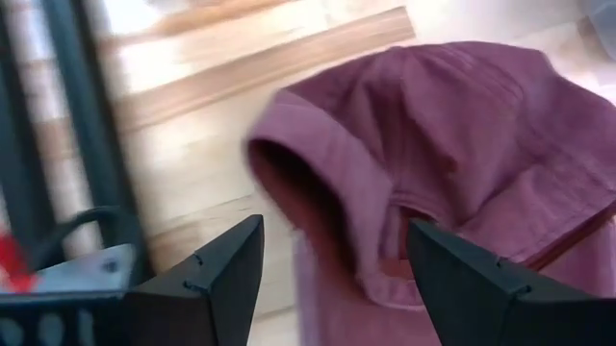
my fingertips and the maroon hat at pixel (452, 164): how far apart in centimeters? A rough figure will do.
~8 cm

